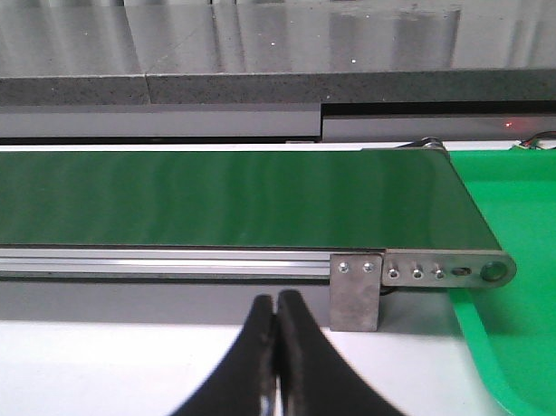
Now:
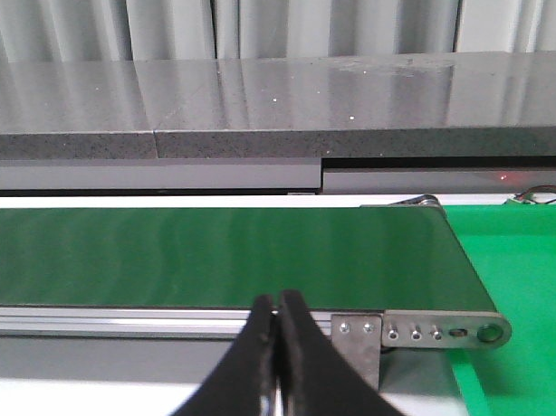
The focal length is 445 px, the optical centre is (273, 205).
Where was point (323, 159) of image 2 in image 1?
[323, 105]
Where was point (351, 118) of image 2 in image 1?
[353, 61]
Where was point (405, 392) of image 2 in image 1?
[404, 331]
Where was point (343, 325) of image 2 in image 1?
[342, 264]
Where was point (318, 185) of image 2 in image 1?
[317, 133]
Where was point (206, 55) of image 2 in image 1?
[201, 0]
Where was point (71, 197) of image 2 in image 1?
[63, 146]
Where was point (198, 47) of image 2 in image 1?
out of view
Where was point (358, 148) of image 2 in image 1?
[359, 93]
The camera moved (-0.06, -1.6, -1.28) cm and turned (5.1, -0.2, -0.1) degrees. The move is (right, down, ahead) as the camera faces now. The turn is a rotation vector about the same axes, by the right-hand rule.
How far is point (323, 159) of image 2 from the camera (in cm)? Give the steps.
In image 1: (323, 105)
Lens distortion: small
Corrected for the turn = (323, 105) rotated by (-5.1, 0.2, 0.1) degrees = (324, 146)
Shift in y = 146 − 159 = -13 px
Pixels from centre = 146 − 205 = -59 px
Depth = (focal length × move down − pixels from centre × move ahead) ÷ shift = (445 × (-1.6) − (-59) × (-1.28)) ÷ (-13) = (-712 − 75.52) ÷ (-13) = -787.52 ÷ (-13) = 60.6 cm
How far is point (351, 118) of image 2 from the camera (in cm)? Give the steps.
In image 1: (353, 61)
Lens distortion: small
Corrected for the turn = (353, 61) rotated by (-5.1, 0.2, 0.1) degrees = (353, 104)
Shift in y = 104 − 118 = -14 px
Pixels from centre = 104 − 205 = -101 px
Depth = (focal length × move down − pixels from centre × move ahead) ÷ shift = (445 × (-1.6) − (-101) × (-1.28)) ÷ (-14) = (-712 − 129.28) ÷ (-14) = -841.28 ÷ (-14) = 60.1 cm
